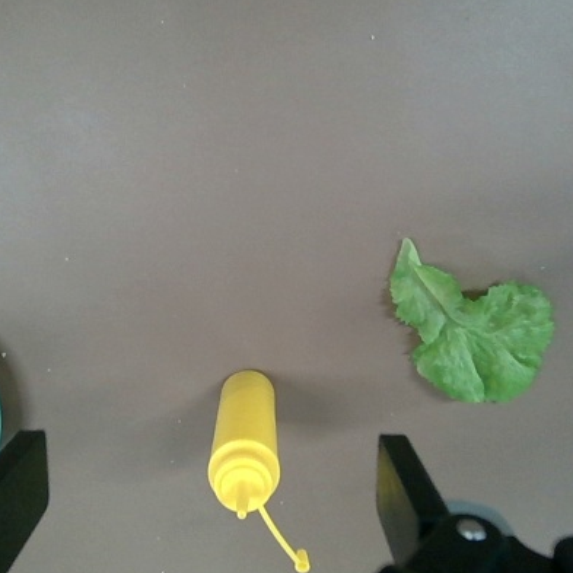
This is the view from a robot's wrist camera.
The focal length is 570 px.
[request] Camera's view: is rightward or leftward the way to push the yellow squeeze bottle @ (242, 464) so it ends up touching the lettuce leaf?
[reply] Rightward.
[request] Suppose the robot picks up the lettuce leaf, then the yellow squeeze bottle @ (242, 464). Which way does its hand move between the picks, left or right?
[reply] Left.
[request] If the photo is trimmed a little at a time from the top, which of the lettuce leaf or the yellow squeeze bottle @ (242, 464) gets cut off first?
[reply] The lettuce leaf.
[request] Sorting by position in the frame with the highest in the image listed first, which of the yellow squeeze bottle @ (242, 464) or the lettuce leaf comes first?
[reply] The lettuce leaf.
